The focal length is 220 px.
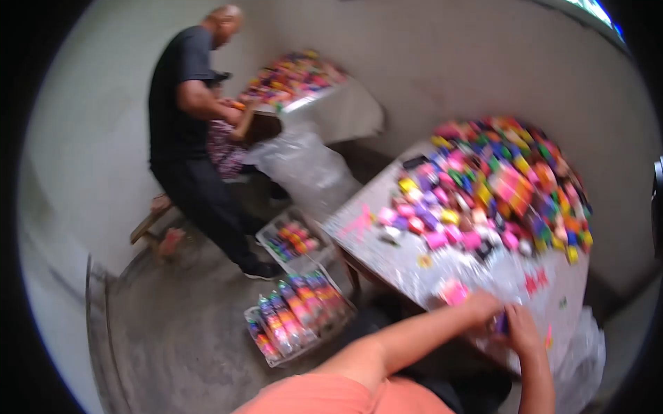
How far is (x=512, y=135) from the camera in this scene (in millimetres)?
600

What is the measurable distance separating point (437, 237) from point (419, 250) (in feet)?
0.235

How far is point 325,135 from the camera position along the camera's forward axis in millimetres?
1380

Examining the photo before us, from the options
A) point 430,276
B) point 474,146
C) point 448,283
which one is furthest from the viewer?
point 474,146

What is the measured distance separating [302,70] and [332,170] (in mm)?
843

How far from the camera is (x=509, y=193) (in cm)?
51.2

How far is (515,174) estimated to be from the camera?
0.512 metres

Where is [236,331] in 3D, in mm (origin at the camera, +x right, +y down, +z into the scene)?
(-607, 774, 1087)

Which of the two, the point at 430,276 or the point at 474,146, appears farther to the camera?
the point at 474,146

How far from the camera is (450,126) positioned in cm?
94.9

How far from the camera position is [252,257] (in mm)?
1254

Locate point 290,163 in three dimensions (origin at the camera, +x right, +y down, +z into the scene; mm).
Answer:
(-229, -239, 1166)

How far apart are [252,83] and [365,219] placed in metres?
1.626

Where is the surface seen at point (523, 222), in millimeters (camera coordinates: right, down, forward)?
(594, 46, 467)

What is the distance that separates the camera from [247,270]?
1.189 m

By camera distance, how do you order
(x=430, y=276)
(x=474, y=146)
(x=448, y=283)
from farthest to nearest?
(x=474, y=146) > (x=430, y=276) > (x=448, y=283)

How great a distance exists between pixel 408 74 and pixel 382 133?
1.518 ft

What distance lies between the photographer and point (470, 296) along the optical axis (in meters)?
0.392

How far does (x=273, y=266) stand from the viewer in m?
1.357

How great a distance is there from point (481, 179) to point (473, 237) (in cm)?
22.4

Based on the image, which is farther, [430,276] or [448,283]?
[430,276]

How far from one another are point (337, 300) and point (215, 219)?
0.747 metres
